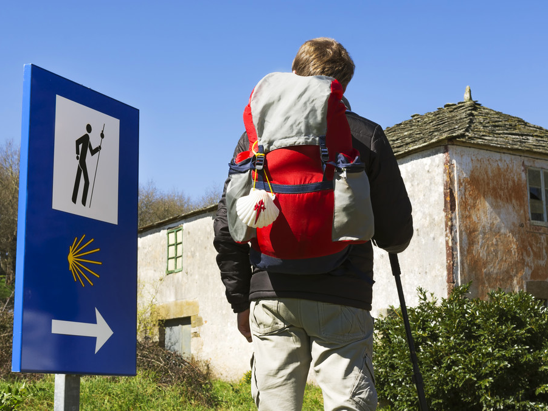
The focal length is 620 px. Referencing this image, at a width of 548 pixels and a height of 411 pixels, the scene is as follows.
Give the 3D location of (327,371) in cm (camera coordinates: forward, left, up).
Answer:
(213, -18, -56)

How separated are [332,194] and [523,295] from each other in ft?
23.3

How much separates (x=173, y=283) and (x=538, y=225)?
9099mm

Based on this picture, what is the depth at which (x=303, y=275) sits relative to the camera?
219 centimetres

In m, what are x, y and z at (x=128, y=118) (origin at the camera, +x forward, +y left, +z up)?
(3.69, 0.87, 0.52)

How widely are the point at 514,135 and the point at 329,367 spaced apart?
432 inches

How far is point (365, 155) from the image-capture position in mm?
2334

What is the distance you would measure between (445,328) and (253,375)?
20.5 feet

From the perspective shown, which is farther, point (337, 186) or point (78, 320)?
point (78, 320)

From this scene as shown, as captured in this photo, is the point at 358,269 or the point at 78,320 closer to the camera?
the point at 358,269

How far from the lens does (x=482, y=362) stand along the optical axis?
7609 mm

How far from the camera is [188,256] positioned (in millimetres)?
15717

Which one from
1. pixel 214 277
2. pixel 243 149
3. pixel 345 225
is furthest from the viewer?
pixel 214 277

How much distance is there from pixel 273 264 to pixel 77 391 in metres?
1.60

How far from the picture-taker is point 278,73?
232 centimetres

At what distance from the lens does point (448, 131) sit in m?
11.3

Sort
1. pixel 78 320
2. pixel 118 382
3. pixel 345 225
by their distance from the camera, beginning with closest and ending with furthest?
pixel 345 225 → pixel 78 320 → pixel 118 382

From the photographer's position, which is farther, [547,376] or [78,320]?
[547,376]

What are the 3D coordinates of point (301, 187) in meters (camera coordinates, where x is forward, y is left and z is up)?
(2.11, -0.09, 0.06)

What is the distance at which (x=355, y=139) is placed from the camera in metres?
2.35

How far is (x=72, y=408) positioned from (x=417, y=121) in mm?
11702

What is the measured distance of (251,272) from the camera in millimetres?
2592

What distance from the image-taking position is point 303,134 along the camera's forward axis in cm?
215
